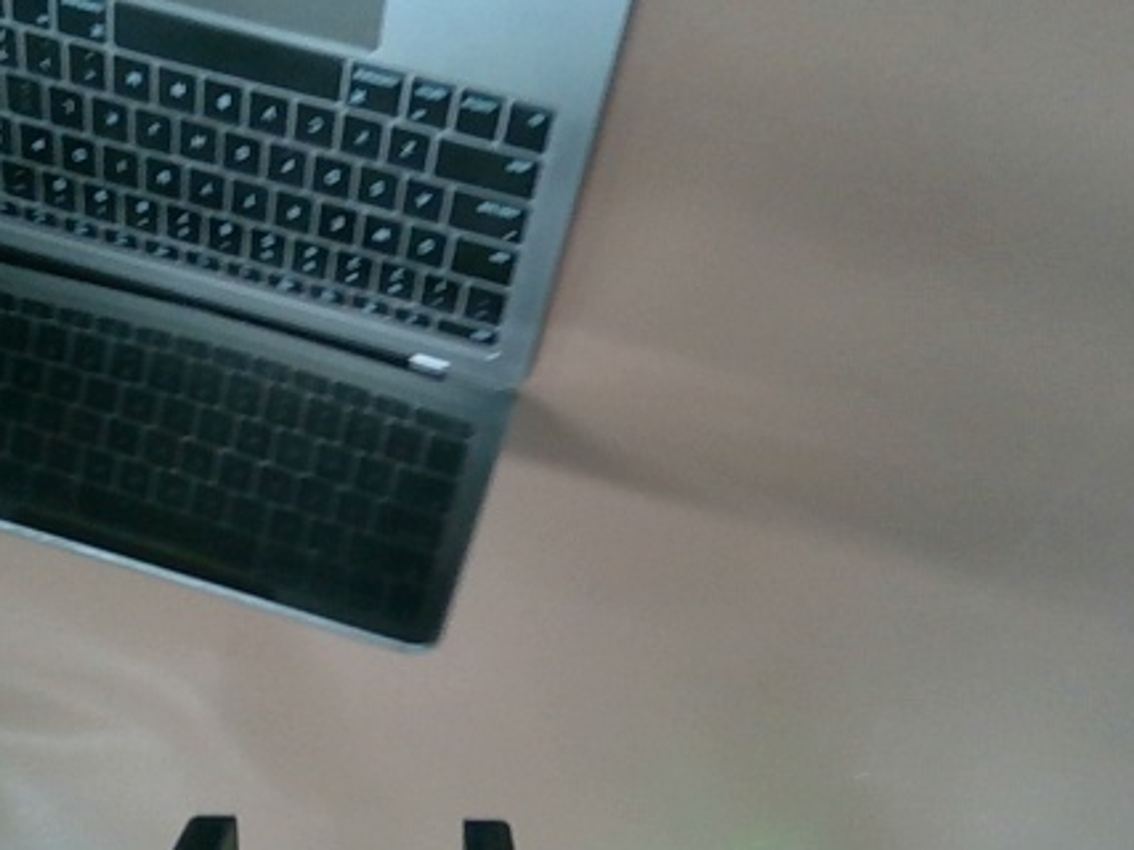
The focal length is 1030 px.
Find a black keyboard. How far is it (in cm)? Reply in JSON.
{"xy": [304, 173], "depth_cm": 40.9}
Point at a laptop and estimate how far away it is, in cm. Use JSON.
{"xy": [235, 134], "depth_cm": 40.5}
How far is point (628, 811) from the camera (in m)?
0.587
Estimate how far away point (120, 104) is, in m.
0.408
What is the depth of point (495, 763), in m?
0.587
